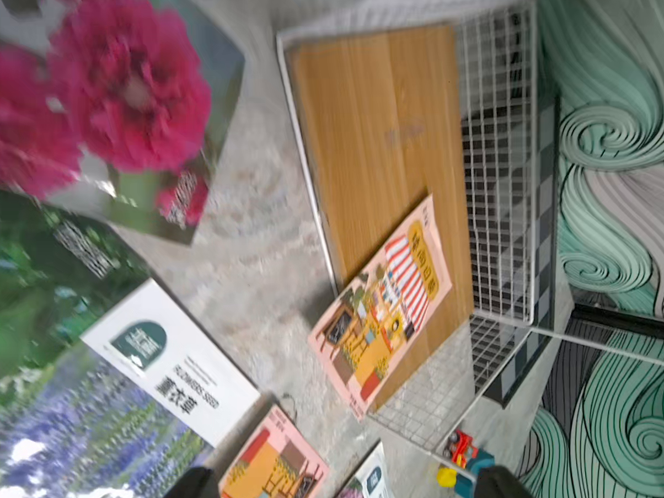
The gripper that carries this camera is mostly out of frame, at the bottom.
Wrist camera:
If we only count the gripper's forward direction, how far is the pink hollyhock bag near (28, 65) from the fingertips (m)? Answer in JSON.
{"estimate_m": 0.115}
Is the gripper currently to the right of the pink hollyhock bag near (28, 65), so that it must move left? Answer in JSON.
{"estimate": true}
